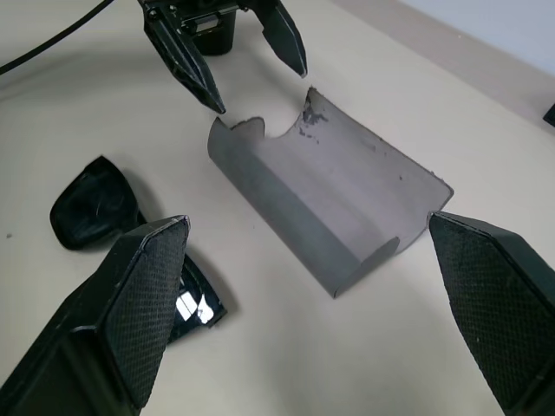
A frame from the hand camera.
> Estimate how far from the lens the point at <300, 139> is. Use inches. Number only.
12.3
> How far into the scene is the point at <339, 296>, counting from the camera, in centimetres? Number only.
21.4
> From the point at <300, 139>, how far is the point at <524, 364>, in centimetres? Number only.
26.7
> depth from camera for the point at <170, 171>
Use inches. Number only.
10.6
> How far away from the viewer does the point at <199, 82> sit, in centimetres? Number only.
22.2
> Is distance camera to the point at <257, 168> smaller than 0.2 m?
no
